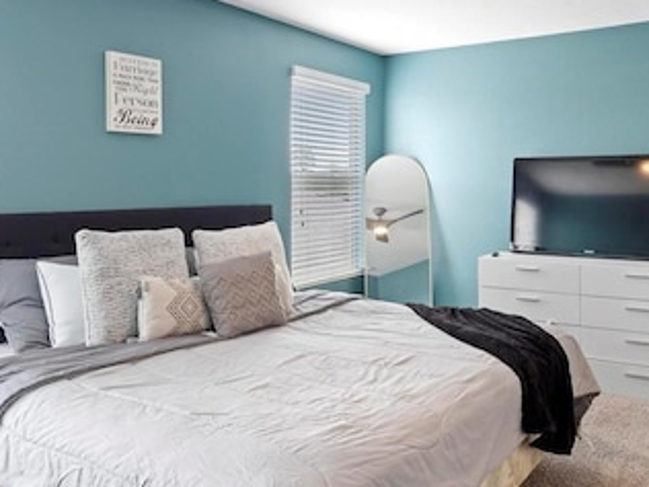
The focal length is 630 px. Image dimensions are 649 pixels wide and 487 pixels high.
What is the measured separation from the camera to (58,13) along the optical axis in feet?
10.3

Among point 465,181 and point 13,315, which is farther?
point 465,181

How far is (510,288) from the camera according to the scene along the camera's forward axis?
4.27m

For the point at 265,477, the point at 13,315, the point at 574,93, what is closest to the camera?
the point at 265,477

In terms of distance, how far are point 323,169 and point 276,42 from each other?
104 cm

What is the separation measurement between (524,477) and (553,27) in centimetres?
309

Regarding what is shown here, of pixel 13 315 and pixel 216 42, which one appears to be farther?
pixel 216 42

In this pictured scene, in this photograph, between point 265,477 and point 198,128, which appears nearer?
point 265,477

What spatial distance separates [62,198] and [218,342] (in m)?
1.11

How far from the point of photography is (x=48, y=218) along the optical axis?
10.2 feet

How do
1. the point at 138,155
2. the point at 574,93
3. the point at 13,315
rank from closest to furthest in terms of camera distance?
the point at 13,315, the point at 138,155, the point at 574,93

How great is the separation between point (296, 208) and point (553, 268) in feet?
6.09

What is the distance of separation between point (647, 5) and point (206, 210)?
300 cm

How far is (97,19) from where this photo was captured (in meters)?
3.29

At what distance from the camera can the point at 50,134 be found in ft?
10.4

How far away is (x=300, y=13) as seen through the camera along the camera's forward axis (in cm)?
403

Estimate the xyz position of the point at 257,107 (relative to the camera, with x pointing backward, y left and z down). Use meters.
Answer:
(-4.20, 0.42, -0.91)

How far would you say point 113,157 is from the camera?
3.43 m

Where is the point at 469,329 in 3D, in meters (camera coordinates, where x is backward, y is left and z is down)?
(-2.73, -0.64, 0.37)

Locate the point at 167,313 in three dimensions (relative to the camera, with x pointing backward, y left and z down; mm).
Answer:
(-2843, 648, 284)

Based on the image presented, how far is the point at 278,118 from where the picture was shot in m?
4.34

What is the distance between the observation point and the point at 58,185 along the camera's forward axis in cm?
321

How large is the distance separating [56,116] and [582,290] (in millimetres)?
3207
